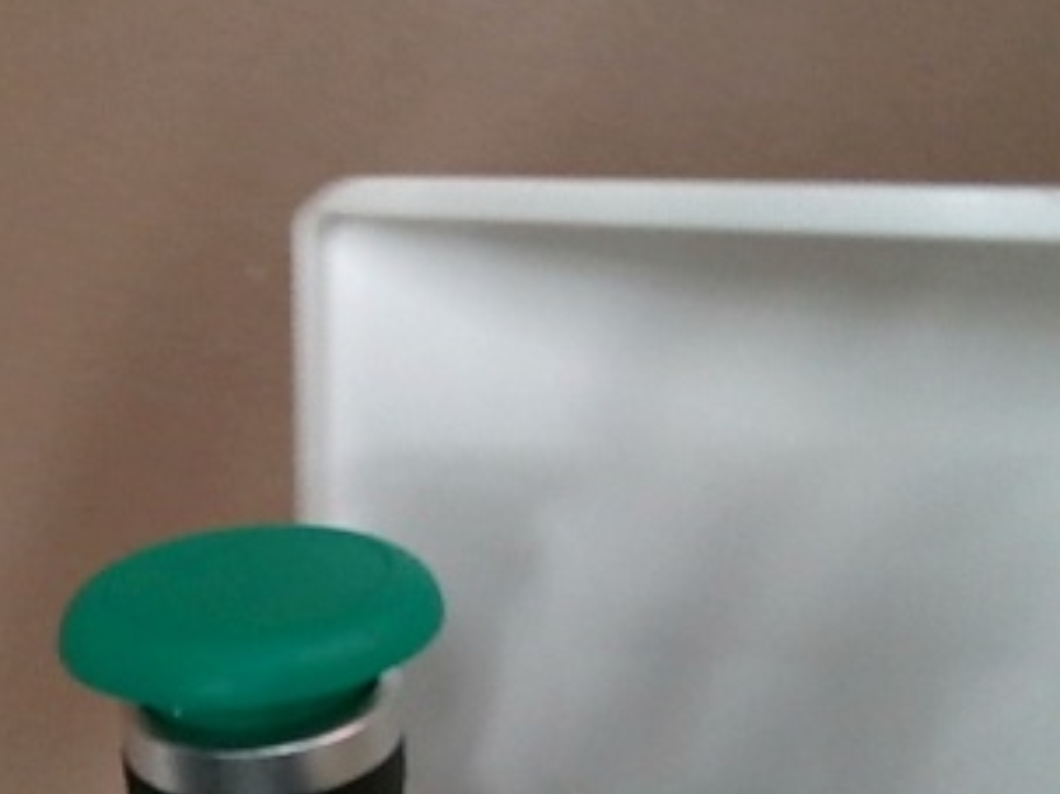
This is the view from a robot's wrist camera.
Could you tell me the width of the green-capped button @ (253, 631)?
3.7 centimeters

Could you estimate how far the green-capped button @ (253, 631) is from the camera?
13.2 centimeters

